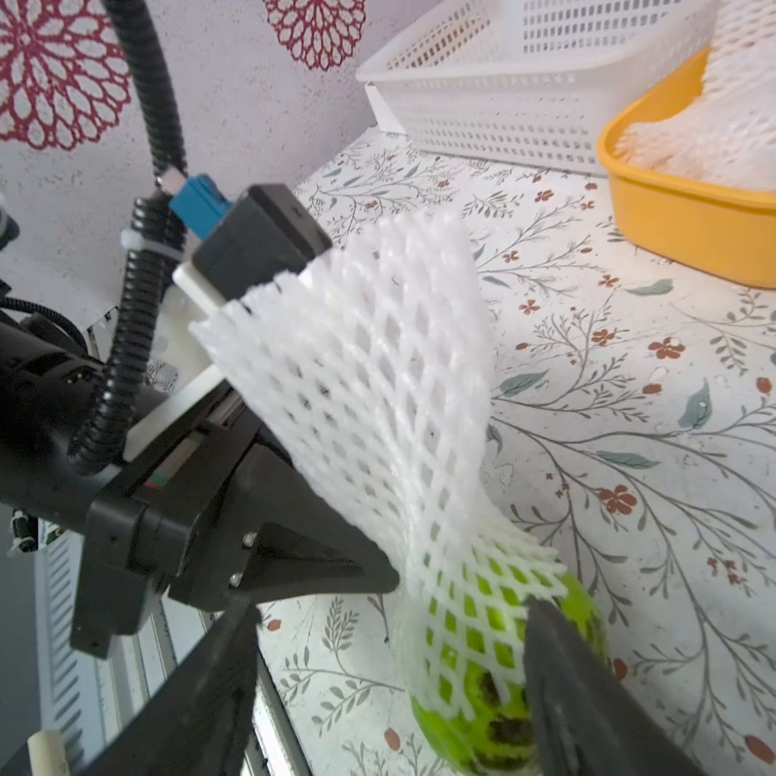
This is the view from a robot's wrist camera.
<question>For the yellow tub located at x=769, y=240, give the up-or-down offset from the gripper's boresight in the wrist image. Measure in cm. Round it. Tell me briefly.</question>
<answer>5 centimeters up relative to the gripper axis.</answer>
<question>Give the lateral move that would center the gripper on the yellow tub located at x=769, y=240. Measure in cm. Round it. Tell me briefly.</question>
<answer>Around 20 centimeters to the right.</answer>
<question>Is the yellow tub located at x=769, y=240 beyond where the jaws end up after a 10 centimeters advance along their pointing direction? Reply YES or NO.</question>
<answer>YES</answer>
